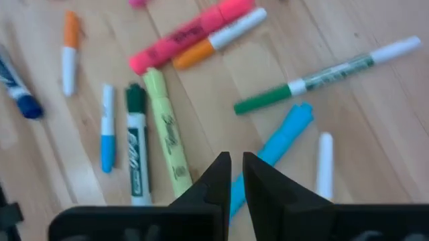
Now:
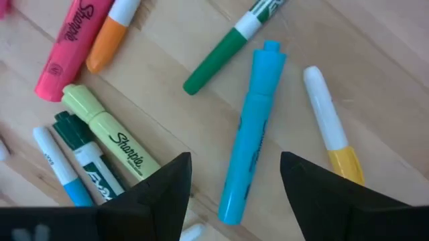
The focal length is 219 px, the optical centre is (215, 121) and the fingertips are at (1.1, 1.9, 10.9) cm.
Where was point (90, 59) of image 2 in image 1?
[178, 59]
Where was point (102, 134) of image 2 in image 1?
[158, 111]
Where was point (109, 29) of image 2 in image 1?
[203, 47]
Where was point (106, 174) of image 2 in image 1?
[141, 141]
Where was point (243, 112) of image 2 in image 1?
[267, 142]
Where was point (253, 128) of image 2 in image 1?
[270, 157]
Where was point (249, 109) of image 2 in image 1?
[273, 143]
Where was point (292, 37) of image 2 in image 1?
[322, 108]
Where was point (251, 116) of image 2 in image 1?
[272, 148]
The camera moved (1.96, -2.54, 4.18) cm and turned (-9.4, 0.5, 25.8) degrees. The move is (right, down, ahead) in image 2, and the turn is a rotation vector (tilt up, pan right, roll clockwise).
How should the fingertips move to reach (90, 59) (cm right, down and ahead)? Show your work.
Same point in image 1: (178, 59)
Lens distortion: small
Without the rotation = (178, 59) rotated by (9.4, -0.5, -25.8) degrees = (141, 44)
Parallax in x = 141 - 90 = 51 px
Pixels from centre = 141 - 215 = -74 px
Depth = (focal length × move right - pixels from centre × move ahead) / parallax = (219 × 1.96 - (-74) × 4.18) / 51 = (429.24 - (-309.32)) / 51 = 738.56 / 51 = 14.5 cm
Right of the camera ≈ -8.4 cm
Down from the camera ≈ -4.2 cm
Offset = (right, down, depth) - fingertips = (-8.4, -4.2, 14.5) - (1.1, 1.9, 10.9) = (-9.5, -6.1, 3.6) cm
Is that point where the fingertips would close? no
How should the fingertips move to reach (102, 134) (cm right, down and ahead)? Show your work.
Same point in image 1: (158, 111)
Lens distortion: small
Without the rotation = (158, 111) rotated by (9.4, -0.5, -25.8) degrees = (149, 102)
Parallax in x = 149 - 102 = 47 px
Pixels from centre = 149 - 215 = -66 px
Depth = (focal length × move right - pixels from centre × move ahead) / parallax = (219 × 1.96 - (-66) × 4.18) / 47 = (429.24 - (-275.88)) / 47 = 705.12 / 47 = 15.0 cm
Right of the camera = (x - centre x) × depth / focal length = (102 - 215) × 15.0 / 219 = -7.7 cm
Down from the camera = (y - centre y) × depth / focal length = (134 - 121) × 15.0 / 219 = 0.9 cm
Offset = (right, down, depth) - fingertips = (-7.7, 0.9, 15.0) - (1.1, 1.9, 10.9) = (-8.8, -1.0, 4.1) cm
Is that point where the fingertips would close? no
